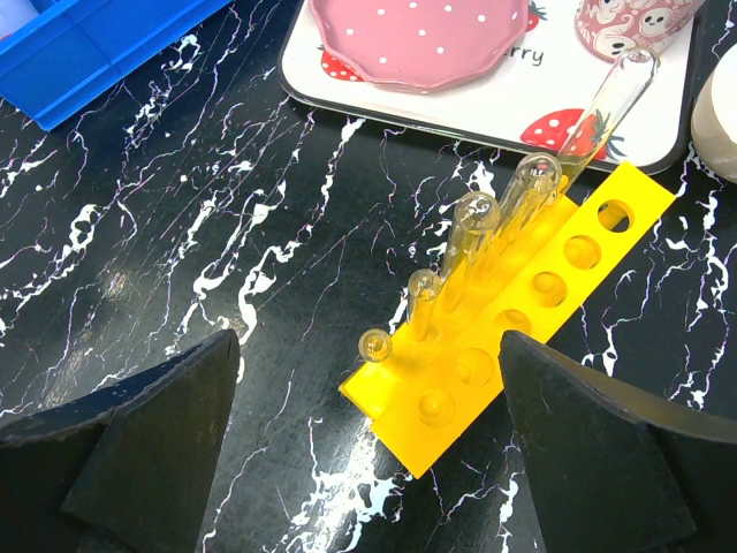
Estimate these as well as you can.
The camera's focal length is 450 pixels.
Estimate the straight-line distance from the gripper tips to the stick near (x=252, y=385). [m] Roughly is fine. No stick in this image.
